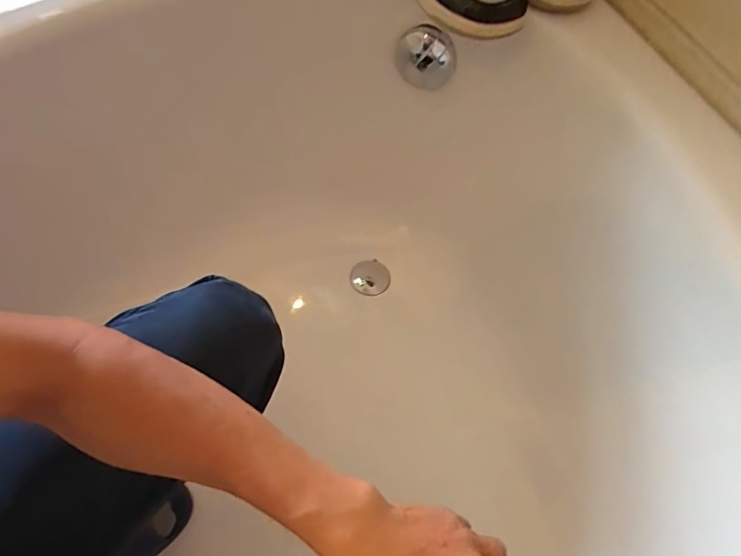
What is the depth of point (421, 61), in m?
0.557
